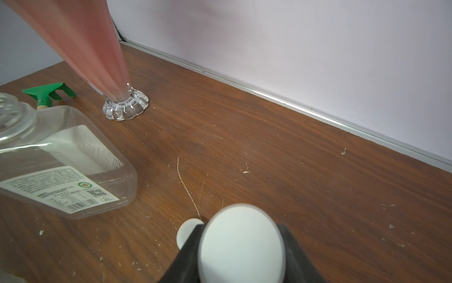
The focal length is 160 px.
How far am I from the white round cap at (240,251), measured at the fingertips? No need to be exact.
0.03 m
